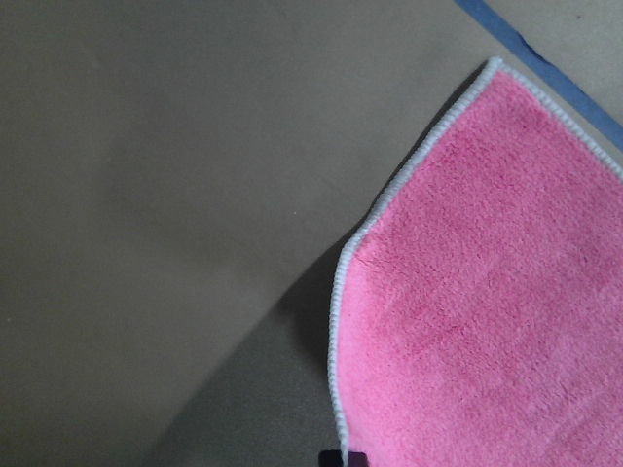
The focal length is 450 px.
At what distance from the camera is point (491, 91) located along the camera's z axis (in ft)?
0.75

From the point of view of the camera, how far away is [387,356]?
0.754 feet

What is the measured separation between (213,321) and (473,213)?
14.1 cm

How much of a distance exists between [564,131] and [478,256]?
0.08m

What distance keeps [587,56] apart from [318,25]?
144mm

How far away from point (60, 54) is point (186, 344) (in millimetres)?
146

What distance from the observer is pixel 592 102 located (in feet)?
0.79

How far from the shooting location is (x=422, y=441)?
23.6cm

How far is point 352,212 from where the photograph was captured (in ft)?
0.74

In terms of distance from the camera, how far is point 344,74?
22.3cm

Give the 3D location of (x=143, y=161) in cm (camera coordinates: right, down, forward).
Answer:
(-7.9, -3.5, 21.2)

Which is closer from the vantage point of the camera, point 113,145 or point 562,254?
point 113,145

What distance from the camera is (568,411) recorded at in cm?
24.6

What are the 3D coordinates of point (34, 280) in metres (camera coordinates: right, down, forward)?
(-0.128, 0.021, 0.209)

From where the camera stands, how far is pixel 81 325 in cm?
21.3

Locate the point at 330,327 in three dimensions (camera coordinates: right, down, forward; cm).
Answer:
(0.9, 4.5, 22.3)

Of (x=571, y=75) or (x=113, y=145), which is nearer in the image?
(x=113, y=145)

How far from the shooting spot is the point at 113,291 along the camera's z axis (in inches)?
8.42

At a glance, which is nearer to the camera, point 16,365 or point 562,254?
point 16,365

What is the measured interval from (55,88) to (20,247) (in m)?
0.07

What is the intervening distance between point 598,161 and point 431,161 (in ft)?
0.31
